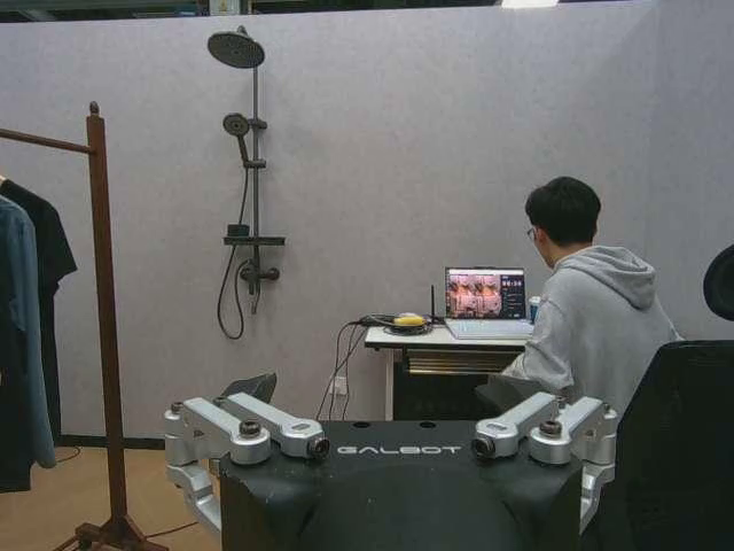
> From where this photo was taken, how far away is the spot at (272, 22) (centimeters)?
211.3
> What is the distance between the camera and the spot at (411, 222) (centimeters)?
213.7
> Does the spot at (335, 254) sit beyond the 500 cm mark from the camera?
no
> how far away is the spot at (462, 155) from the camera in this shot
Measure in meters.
2.087
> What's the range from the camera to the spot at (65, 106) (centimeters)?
225.2
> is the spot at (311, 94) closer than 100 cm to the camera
no
